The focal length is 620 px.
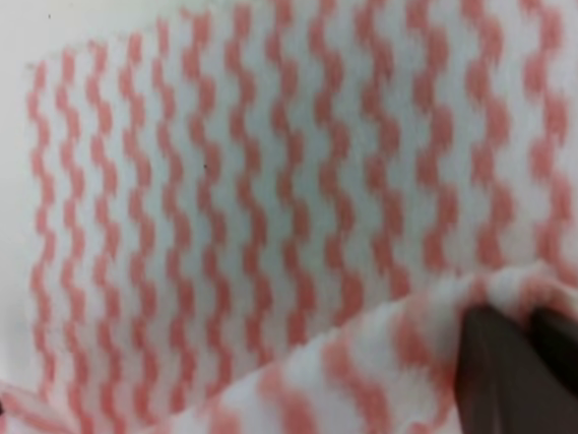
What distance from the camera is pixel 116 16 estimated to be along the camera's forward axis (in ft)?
0.699

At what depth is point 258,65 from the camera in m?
0.184

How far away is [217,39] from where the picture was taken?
0.626 ft

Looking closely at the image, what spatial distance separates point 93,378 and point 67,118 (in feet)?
0.292

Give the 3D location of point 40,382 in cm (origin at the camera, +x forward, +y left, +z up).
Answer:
(21.3, 8.7, -5.8)

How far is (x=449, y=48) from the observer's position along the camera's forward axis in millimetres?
163

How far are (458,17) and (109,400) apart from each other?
15.5cm

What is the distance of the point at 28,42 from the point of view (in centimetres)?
22.9

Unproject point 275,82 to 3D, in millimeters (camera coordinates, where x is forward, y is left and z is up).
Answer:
(182, 4, 39)

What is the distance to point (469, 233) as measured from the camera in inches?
6.25

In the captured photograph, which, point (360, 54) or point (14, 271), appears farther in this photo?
point (14, 271)

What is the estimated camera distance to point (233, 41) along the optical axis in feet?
0.619

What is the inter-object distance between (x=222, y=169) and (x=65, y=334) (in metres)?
0.081

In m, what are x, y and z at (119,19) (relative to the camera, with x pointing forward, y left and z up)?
(0.212, 0.058, 0.068)

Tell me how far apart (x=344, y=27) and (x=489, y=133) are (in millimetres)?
50

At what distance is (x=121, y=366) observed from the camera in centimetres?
19.8

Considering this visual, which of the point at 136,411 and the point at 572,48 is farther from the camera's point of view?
the point at 136,411

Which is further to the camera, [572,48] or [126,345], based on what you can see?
[126,345]

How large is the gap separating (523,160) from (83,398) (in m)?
0.153

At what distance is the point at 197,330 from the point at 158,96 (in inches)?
2.98

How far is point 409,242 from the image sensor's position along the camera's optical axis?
16.4 centimetres
